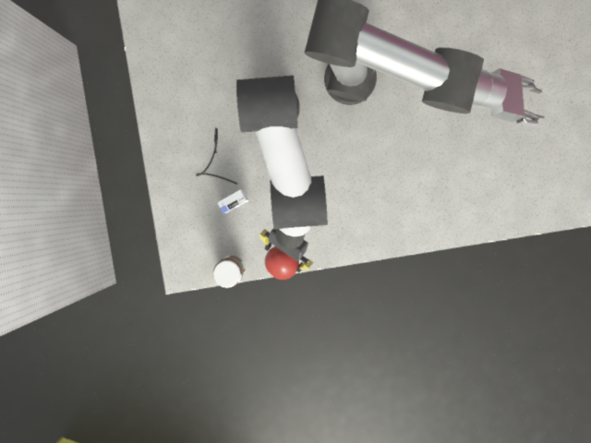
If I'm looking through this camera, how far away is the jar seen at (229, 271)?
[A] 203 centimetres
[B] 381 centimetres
[A] 203 centimetres
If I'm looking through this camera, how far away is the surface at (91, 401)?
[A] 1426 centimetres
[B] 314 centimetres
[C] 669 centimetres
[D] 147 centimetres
[B] 314 centimetres
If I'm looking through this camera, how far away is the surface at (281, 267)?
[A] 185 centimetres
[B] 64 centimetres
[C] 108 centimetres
[A] 185 centimetres
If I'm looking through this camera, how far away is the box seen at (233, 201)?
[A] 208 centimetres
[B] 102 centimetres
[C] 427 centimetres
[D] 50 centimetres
[A] 208 centimetres
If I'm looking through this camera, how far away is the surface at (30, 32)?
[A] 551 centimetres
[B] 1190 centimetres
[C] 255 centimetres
[C] 255 centimetres
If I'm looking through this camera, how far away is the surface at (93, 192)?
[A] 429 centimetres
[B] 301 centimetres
[B] 301 centimetres
